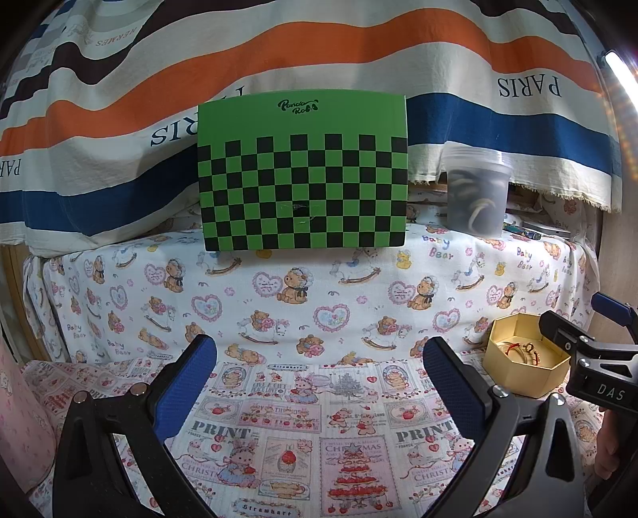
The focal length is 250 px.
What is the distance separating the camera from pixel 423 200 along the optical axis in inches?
12.36

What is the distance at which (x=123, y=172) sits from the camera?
0.19 m

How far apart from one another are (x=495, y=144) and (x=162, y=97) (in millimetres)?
458

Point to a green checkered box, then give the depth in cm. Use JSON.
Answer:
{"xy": [303, 175], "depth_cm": 17.7}

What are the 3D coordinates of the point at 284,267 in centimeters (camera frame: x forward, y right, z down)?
(22.4, -3.0, 0.1)

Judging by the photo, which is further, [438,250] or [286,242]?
[438,250]

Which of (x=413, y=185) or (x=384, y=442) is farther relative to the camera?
(x=413, y=185)

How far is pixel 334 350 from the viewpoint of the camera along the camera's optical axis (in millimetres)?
254

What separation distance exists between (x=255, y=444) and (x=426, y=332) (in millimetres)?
206

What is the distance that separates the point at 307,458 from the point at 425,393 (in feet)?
0.43

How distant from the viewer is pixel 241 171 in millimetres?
175

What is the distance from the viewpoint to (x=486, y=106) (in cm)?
22.5

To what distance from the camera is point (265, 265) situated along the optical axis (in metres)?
0.22

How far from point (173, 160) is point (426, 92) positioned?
11.87 inches

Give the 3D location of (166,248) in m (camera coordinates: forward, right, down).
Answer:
(0.222, -0.158, -0.018)

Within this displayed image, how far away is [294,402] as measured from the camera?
0.20 m

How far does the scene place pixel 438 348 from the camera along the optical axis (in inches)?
3.55

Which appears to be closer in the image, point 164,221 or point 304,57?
point 304,57
